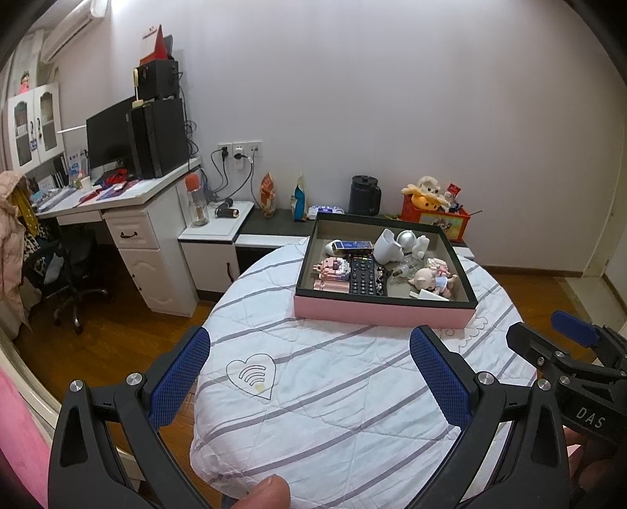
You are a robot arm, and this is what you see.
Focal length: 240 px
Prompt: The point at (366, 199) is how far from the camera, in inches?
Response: 44.1

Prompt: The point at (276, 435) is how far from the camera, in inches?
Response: 8.3

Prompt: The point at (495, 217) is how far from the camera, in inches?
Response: 48.4

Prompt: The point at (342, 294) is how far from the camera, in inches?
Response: 12.6

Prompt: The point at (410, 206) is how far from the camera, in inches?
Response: 42.8

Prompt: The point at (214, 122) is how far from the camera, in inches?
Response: 42.3

